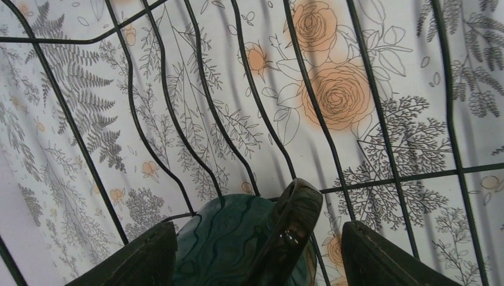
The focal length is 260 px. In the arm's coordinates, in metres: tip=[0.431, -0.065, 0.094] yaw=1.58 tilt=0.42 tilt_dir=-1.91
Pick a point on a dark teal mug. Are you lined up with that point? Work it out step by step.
Dark teal mug: pixel (232, 244)
Spot straight below the gripper: (276, 208)
Error right in the image ≈ -0.019 m
Error up in the image ≈ -0.020 m
Image right, in the arm's axes = (cos(yaw), sin(yaw)) = (cos(1.58), sin(1.58)) = (-0.009, 1.000)
Image up, in the arm's axes = (-sin(yaw), cos(yaw)) = (-1.000, -0.009)
Move = error right * image right + error up * image up = -0.019 * (-0.009, 1.000) + (-0.020) * (-1.000, -0.009) = (0.020, -0.019) m
New position = tip + move = (0.431, -0.065) + (0.020, -0.019) = (0.451, -0.084) m
Distance to move = sqrt(0.020^2 + (-0.019)^2) = 0.028 m
Lined up (within 0.02 m)? 0.028 >= 0.02, so no
